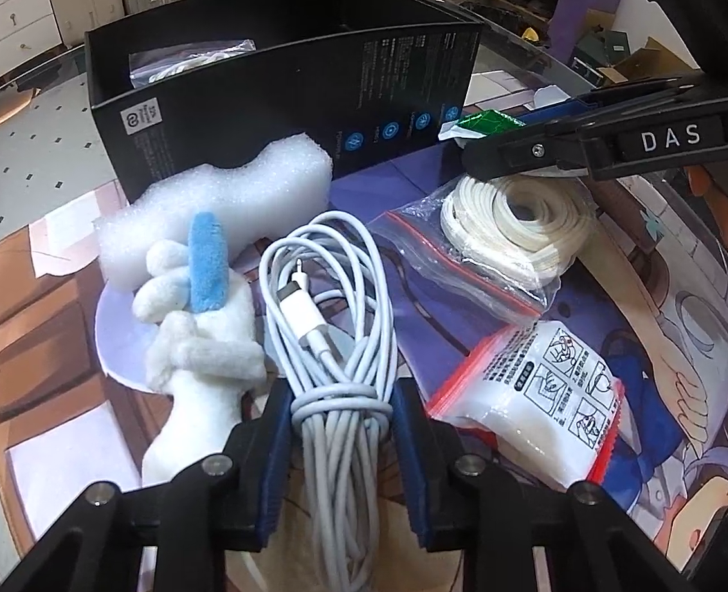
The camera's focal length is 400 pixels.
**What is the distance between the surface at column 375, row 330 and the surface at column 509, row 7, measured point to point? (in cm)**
169.6

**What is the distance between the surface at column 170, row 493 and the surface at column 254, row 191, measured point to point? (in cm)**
10.3

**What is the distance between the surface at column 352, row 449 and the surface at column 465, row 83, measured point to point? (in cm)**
18.3

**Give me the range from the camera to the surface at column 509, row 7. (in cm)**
120.0

